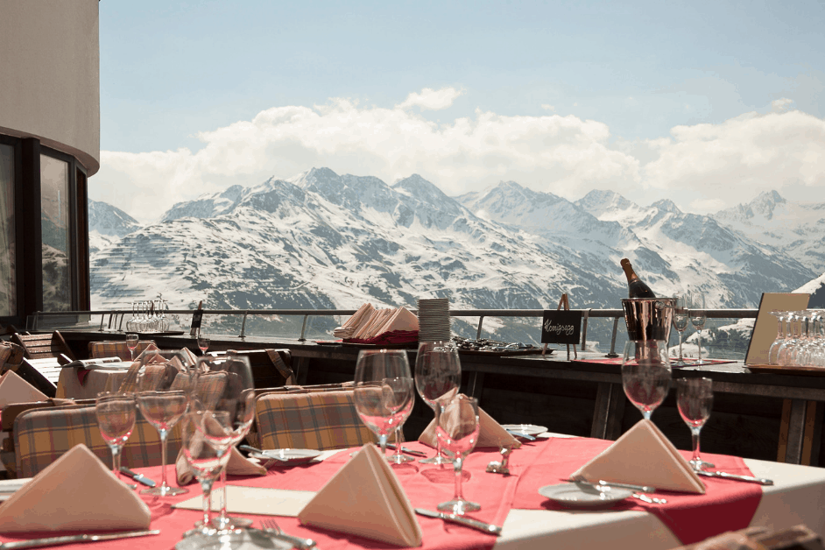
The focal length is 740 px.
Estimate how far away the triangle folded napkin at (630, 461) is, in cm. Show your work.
Edges: (572, 473), (704, 489)
Actual size parallel to the image plane ≈ 23.4 cm
Size in the image = √((704 - 572)² + (489 - 473)²) = 133 px
Depth = focal length · actual size / size in the image = 740 · 23.4 / 133 = 130.2 cm
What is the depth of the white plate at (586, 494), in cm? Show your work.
Edges: (538, 491), (632, 495)
Actual size parallel to the image plane ≈ 14.9 cm
Size in the image = √((632 - 538)² + (495 - 491)²) = 94 px
Depth = focal length · actual size / size in the image = 740 · 14.9 / 94 = 117.3 cm
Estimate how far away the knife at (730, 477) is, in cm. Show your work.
Edges: (696, 471), (773, 483)
Actual size parallel to the image plane ≈ 14.0 cm
Size in the image = √((773 - 696)² + (483 - 471)²) = 78 px
Depth = focal length · actual size / size in the image = 740 · 14.0 / 78 = 132.8 cm
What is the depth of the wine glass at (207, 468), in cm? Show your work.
Edges: (187, 415), (188, 536)
Actual size parallel to the image plane ≈ 16.6 cm
Size in the image = √((188 - 187)² + (536 - 415)²) = 121 px
Depth = focal length · actual size / size in the image = 740 · 16.6 / 121 = 101.5 cm
